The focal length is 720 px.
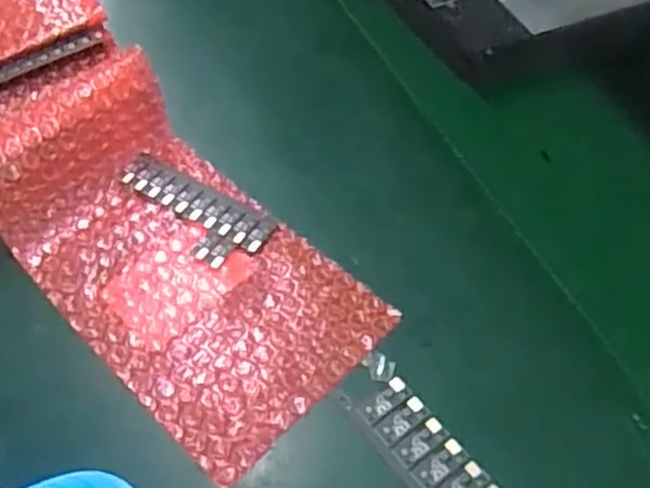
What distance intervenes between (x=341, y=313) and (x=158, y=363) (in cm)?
9.3

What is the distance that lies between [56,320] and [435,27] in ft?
0.989

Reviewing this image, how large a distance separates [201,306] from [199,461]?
78mm

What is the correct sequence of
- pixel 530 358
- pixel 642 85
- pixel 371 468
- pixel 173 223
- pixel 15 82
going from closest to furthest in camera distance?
pixel 371 468 → pixel 530 358 → pixel 173 223 → pixel 15 82 → pixel 642 85

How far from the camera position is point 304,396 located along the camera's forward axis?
338mm

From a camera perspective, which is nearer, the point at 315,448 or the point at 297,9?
the point at 315,448

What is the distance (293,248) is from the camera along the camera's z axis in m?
0.383

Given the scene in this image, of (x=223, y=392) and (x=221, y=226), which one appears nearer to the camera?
(x=223, y=392)

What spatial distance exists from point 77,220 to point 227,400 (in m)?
0.141

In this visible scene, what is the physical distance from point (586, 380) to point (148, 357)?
8.17 inches

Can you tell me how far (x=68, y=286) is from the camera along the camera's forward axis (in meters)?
0.371

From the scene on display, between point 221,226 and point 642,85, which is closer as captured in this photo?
point 221,226

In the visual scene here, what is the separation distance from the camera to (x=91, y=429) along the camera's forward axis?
12.89 inches

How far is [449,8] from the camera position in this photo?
19.00 inches

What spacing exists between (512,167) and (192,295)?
0.297 m

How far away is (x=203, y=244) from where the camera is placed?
1.254ft

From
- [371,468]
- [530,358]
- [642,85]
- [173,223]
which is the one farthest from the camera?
[642,85]

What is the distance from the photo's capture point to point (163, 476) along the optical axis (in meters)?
0.316

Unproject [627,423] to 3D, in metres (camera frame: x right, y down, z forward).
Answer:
(0.131, 0.078, 0.335)

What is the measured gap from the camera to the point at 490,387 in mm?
348

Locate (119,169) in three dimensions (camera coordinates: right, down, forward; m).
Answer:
(-0.121, -0.044, 0.412)

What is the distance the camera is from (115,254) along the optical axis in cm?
38.2

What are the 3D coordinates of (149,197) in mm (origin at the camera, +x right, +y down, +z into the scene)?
(-101, -27, 402)
